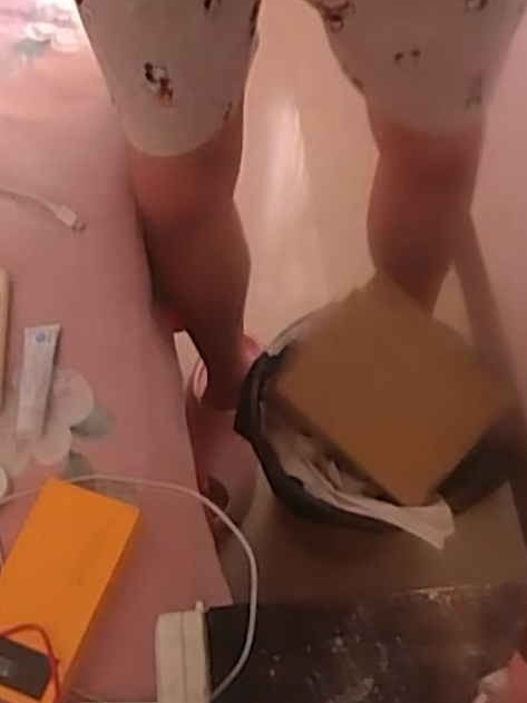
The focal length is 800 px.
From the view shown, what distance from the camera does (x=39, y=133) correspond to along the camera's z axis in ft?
2.42

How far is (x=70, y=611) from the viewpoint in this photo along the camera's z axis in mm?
488

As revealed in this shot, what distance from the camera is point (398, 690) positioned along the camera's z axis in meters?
0.51

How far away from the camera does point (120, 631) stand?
0.52 metres

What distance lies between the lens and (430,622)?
528 mm

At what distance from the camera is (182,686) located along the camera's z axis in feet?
1.48

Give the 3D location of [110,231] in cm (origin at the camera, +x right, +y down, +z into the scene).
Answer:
(-12.8, -9.4, 68.5)

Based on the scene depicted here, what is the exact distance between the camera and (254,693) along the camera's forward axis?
50.1cm

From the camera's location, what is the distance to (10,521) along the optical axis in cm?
54.7

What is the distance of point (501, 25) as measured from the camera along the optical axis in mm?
618

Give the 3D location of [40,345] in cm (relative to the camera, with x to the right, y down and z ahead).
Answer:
(-17.0, 0.0, 60.9)

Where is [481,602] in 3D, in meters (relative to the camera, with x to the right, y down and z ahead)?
(0.149, 0.175, 0.538)

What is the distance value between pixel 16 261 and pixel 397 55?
0.33m
